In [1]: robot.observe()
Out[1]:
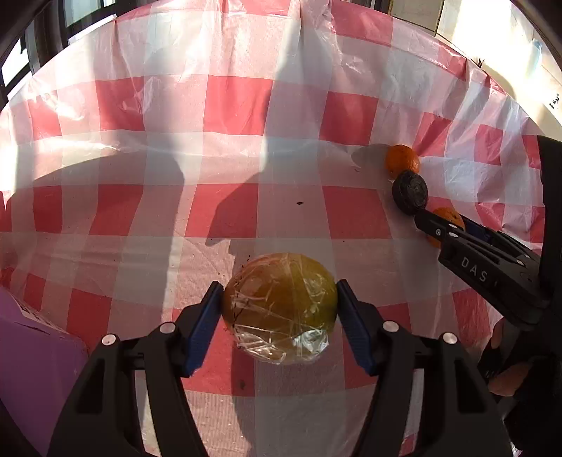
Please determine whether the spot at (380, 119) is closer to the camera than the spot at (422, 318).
no

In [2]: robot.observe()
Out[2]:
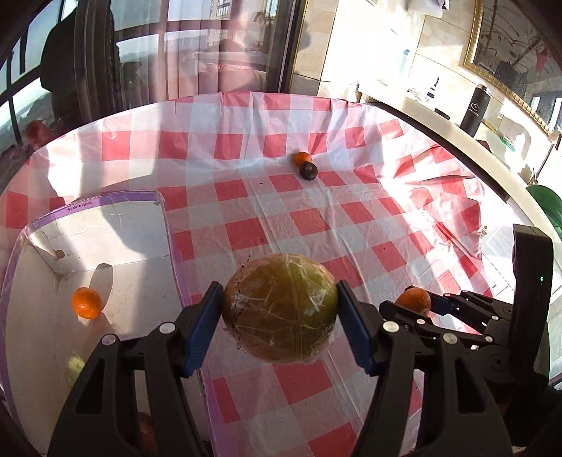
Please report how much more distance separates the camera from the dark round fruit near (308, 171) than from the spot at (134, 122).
17.2 centimeters

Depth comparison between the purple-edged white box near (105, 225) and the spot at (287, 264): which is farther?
the purple-edged white box near (105, 225)

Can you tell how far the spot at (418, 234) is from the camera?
40.7 centimeters

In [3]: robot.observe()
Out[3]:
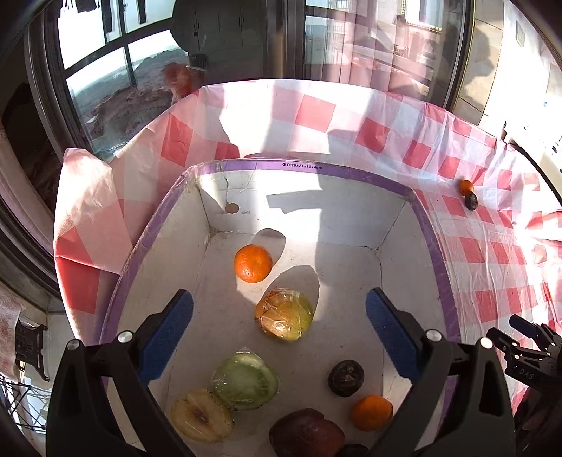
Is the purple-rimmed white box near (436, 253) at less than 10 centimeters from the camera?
no

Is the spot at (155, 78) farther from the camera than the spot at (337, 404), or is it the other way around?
the spot at (155, 78)

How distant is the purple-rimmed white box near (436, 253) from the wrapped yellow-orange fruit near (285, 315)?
15.6 centimeters

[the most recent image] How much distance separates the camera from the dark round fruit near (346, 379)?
17.0 centimeters

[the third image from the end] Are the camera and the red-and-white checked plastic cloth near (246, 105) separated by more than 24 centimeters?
no

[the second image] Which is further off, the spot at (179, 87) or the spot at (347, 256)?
the spot at (179, 87)

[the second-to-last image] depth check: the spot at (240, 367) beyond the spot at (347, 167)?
no

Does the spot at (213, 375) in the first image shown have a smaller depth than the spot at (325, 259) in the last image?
yes

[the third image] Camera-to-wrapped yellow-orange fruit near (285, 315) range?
20.7 centimeters

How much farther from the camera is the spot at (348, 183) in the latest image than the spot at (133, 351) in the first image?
15.8 centimeters

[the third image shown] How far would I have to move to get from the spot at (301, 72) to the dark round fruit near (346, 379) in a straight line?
45.2 centimeters

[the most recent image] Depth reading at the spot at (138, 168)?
16.5 centimeters

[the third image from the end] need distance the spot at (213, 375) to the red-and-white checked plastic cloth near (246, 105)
19.2 centimeters

